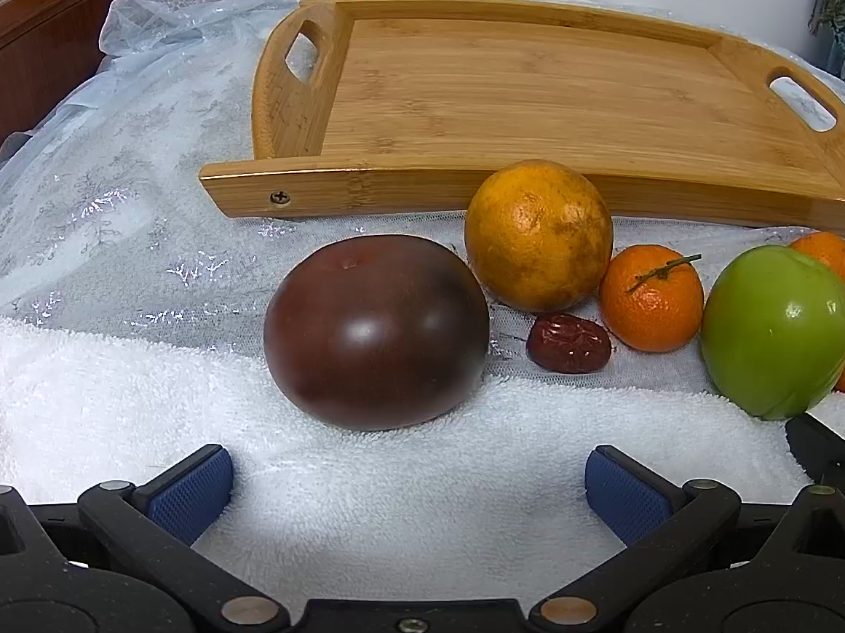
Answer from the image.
The distance separating the large orange located at (538, 229) and the green apple located at (780, 318) is roughly 8.5 centimeters.
As the crow flies, the stem located at (659, 271) to the dark purple round fruit located at (376, 327) is 10.1 centimeters.
Out of the stem located at (659, 271) and the dark purple round fruit located at (376, 327), the one further from the camera is the stem.
